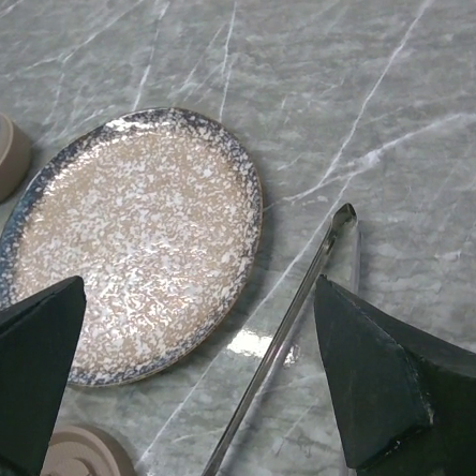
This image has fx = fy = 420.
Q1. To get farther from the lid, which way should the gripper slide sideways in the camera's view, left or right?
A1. right

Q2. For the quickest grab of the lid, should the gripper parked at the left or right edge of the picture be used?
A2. left

